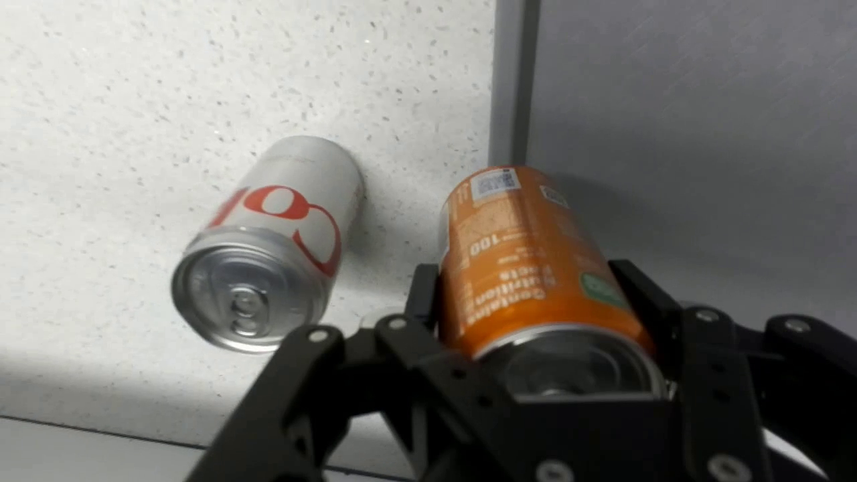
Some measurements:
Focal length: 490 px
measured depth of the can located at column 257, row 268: 0.174m
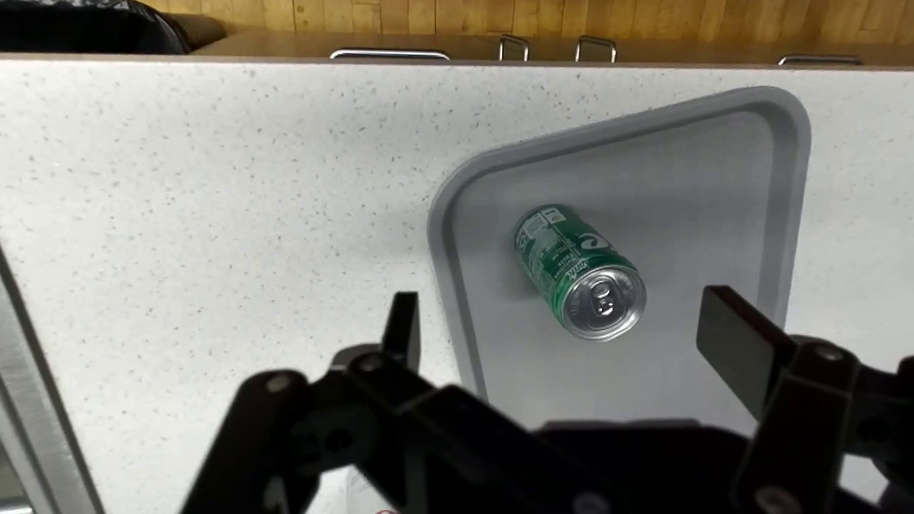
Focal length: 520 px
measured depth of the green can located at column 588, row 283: 0.306m
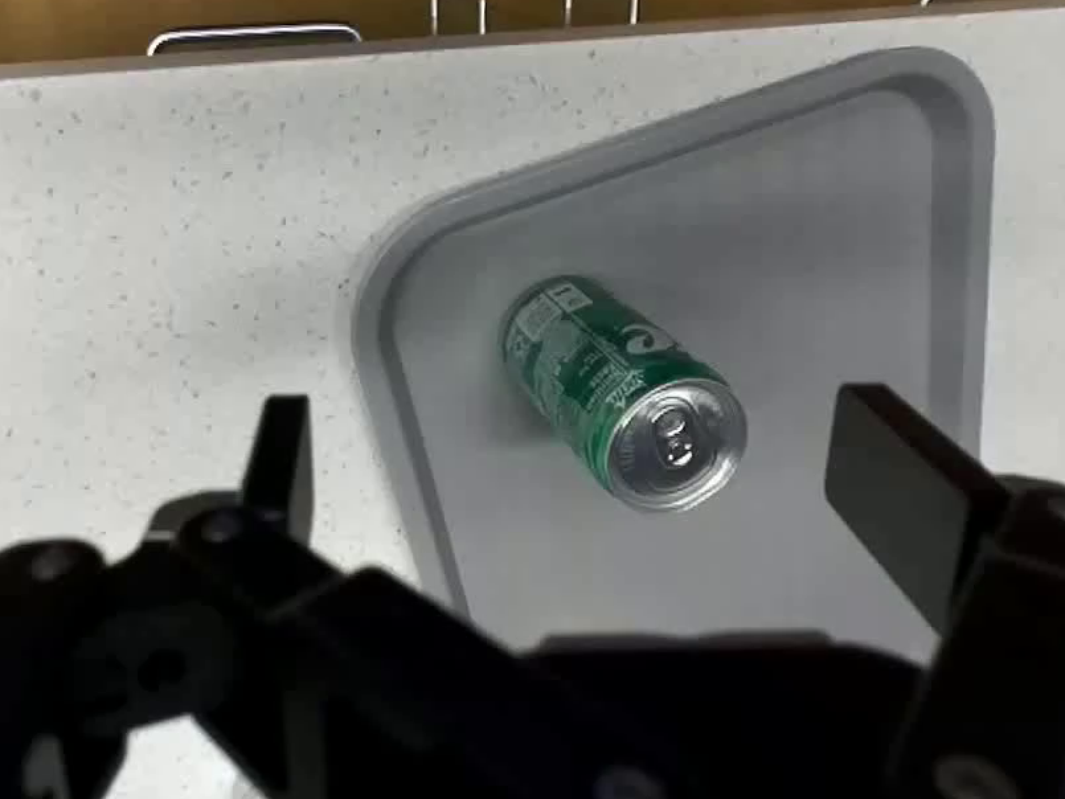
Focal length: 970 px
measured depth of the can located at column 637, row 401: 0.324m
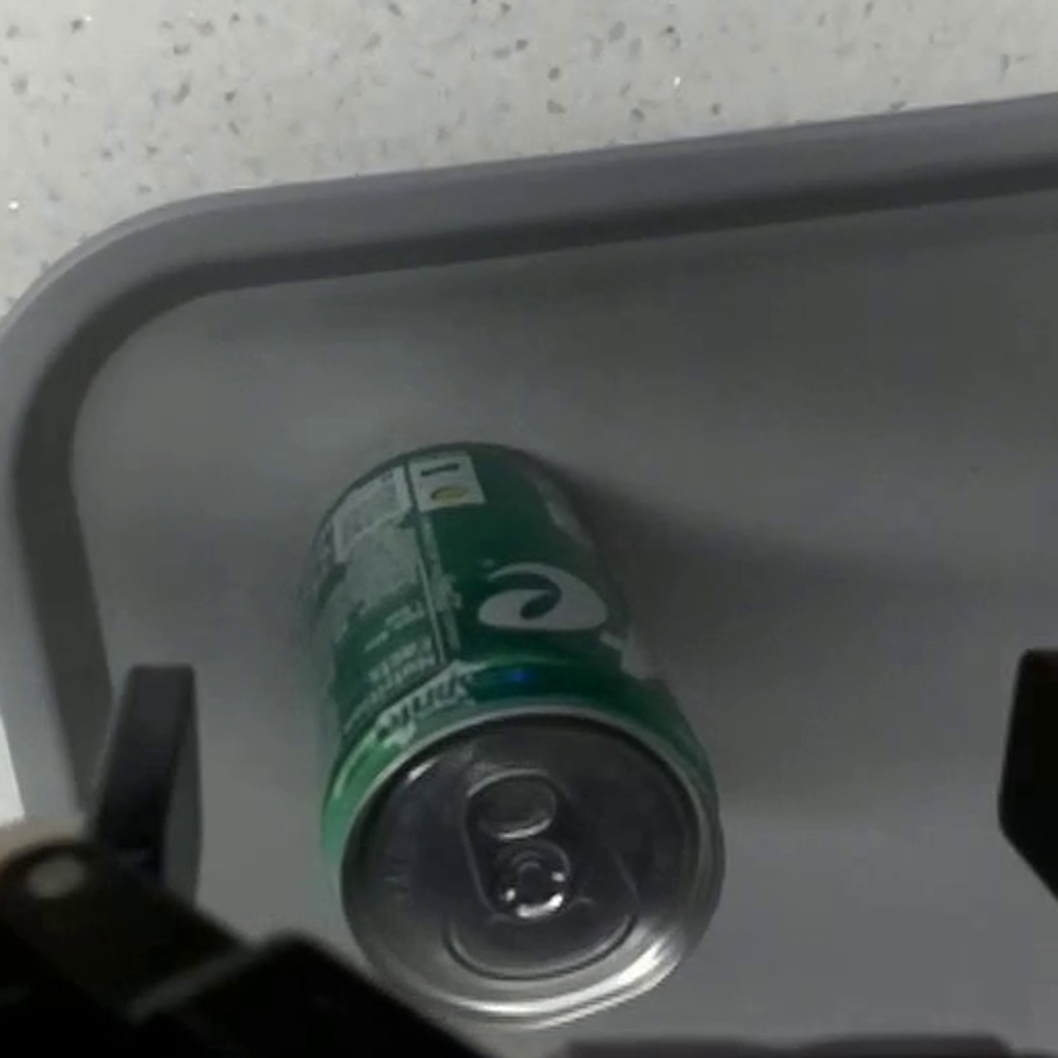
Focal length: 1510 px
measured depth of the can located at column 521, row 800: 0.206m
